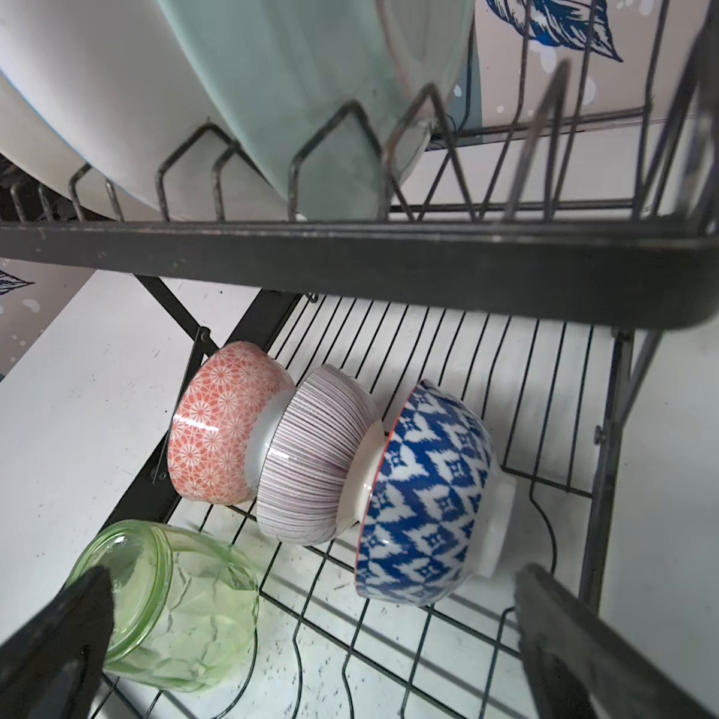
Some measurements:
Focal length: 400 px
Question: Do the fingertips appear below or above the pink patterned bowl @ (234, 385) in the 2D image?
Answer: below

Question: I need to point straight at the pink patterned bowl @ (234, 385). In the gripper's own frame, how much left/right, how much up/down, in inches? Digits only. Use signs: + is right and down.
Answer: -1.9, 1.9

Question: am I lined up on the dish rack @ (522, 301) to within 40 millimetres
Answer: no

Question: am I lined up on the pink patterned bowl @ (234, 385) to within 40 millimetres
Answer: no

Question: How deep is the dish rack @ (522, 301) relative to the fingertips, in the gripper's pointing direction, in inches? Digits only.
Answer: 0.3

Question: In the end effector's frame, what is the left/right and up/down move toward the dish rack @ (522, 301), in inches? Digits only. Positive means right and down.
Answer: 1.5, -2.5

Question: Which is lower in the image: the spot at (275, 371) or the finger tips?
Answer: the finger tips

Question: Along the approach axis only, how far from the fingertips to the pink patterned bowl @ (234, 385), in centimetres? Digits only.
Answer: 16.3

